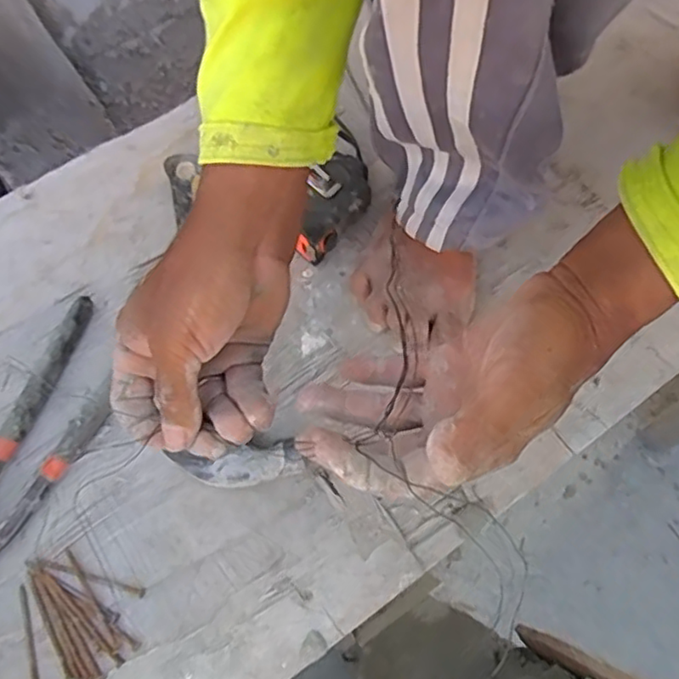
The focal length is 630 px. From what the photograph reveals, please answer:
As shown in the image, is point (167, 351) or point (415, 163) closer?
point (167, 351)

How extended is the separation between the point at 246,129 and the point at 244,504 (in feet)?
0.828

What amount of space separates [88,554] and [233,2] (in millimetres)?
352

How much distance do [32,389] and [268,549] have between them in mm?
206

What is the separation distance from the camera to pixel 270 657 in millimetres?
397

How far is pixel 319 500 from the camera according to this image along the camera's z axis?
1.421ft

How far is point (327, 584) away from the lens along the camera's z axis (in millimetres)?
411

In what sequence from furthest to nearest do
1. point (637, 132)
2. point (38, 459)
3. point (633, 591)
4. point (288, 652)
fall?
point (633, 591) → point (637, 132) → point (38, 459) → point (288, 652)

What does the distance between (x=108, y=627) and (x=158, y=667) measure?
0.135 feet

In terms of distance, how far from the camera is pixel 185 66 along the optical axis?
2.729 ft

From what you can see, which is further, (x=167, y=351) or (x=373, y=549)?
(x=373, y=549)

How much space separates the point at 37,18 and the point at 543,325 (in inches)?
25.62

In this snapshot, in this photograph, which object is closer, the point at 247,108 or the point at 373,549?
the point at 247,108

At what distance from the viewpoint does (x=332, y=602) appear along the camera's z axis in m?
0.406

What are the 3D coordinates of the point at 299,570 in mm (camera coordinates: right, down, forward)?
(-26, 155, 416)

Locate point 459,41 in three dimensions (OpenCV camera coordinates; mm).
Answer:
(42, -105, 220)

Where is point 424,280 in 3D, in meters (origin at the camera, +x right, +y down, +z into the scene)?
(0.062, -0.043, 0.454)

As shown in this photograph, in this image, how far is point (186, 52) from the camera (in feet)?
2.673

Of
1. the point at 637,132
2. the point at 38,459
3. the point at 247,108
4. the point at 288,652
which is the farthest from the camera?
the point at 637,132

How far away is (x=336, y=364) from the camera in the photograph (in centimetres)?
47.4

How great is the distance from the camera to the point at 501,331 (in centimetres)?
26.6

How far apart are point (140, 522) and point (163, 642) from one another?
7.9cm

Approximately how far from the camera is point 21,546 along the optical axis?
0.431 m
